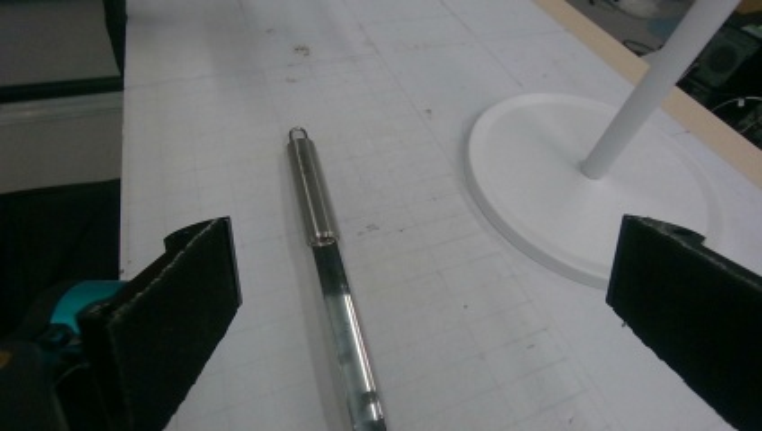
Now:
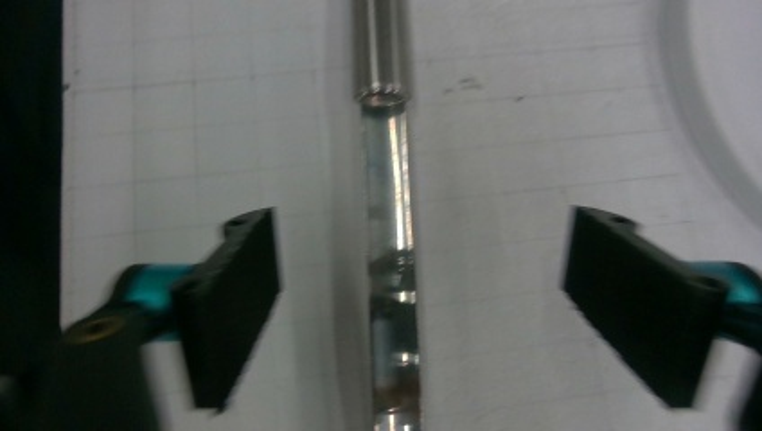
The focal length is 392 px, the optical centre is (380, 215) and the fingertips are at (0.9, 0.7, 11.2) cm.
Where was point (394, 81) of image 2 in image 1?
[328, 230]
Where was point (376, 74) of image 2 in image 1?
[317, 227]
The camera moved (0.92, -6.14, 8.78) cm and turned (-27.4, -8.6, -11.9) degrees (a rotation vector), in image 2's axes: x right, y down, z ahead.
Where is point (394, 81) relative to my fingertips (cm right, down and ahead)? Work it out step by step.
In image 1: (328, 230)
Lens distortion: small
With the camera's turn undone = (328, 230) rotated by (27.4, 8.6, 11.9) degrees = (404, 26)
Disparity in y = 26 - 81 = -55 px
Pixels from centre = 26 - 215 = -189 px
Depth = (focal length * move down - pixels from centre * move ahead) / disparity = (392 * (-6.14) - (-189) * 8.78) / (-55) = (-2406.88 - (-1659.42)) / (-55) = -747.46 / (-55) = 13.6 cm
Right of the camera = (x - centre x) * depth / focal length = (394 - 380) * 13.6 / 392 = 0.5 cm
Down from the camera = (y - centre y) * depth / focal length = (81 - 215) * 13.6 / 392 = -4.6 cm
From the fingertips = (right, down, depth) - fingertips = (0.5, -4.6, 13.6) - (0.9, 0.7, 11.2) = (-0.4, -5.3, 2.4) cm
If I closed now, would that point be between the fingertips? no
